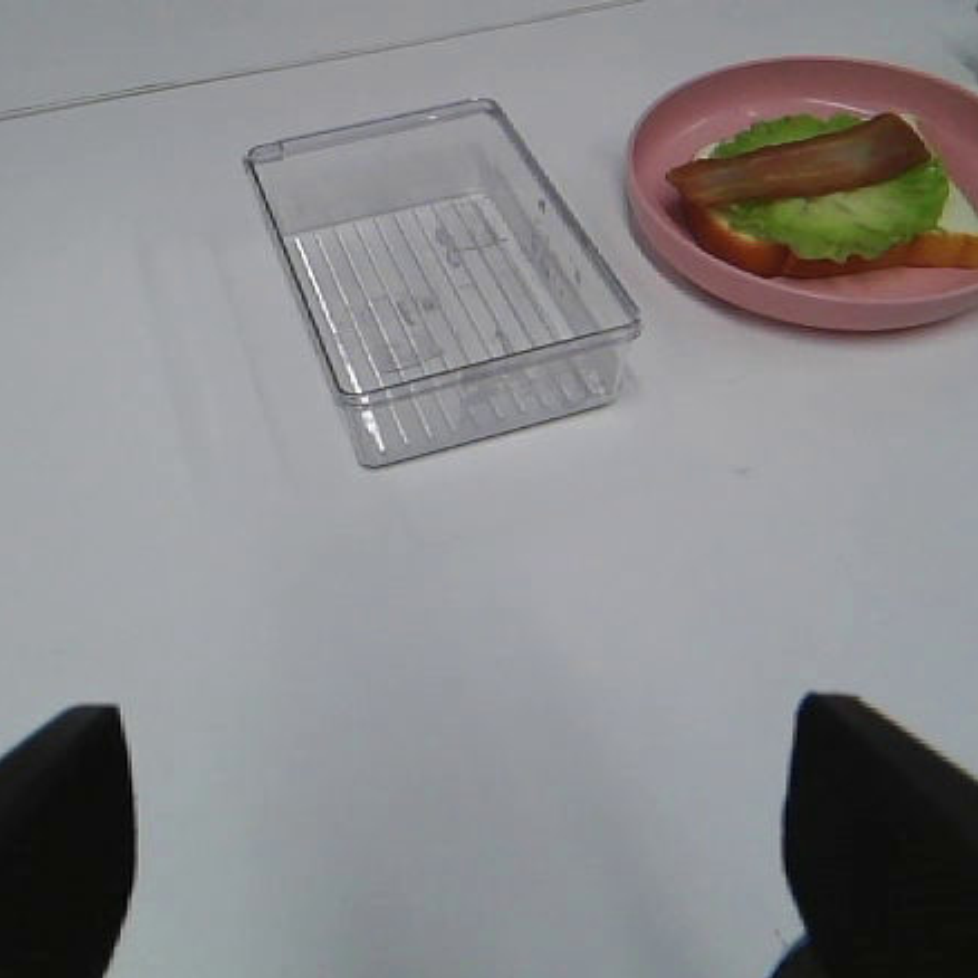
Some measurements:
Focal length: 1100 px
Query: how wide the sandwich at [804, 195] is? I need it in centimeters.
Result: 13.1cm
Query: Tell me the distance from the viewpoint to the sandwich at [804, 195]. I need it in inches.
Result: 21.4in
